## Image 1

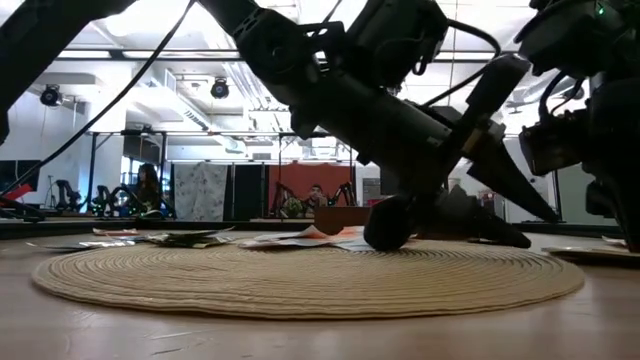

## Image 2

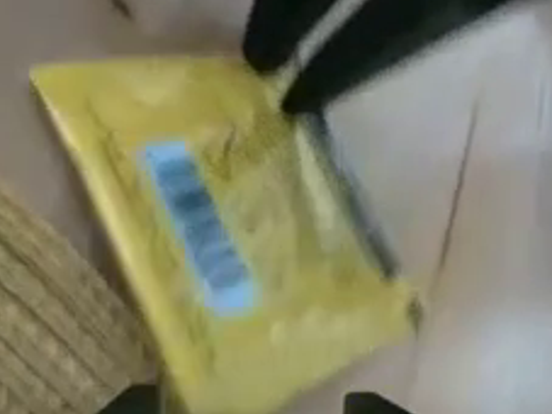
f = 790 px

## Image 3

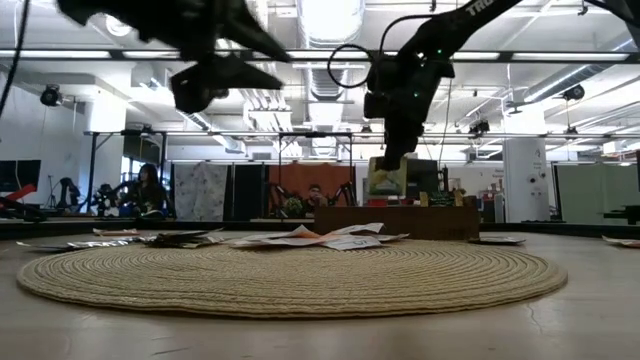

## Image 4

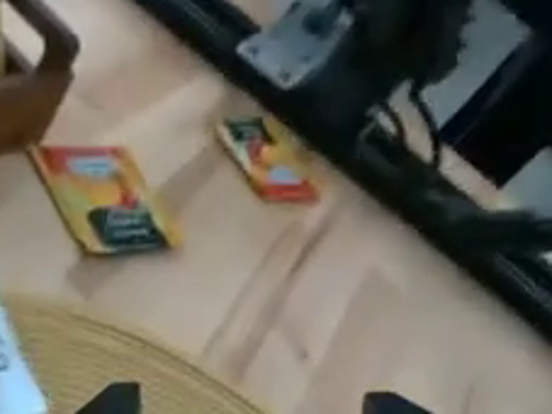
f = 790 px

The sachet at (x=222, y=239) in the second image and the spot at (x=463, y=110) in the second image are 0.12 meters apart.
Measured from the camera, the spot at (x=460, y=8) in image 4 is 0.54 meters away.
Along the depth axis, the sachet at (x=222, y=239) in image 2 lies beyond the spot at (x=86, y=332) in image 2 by 0.03 meters.
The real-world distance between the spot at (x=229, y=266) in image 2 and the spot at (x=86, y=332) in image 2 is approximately 0.03 meters.
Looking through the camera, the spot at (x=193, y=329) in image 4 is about 0.39 meters away.
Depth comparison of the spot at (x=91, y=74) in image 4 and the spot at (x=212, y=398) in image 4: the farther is the spot at (x=91, y=74) in image 4.
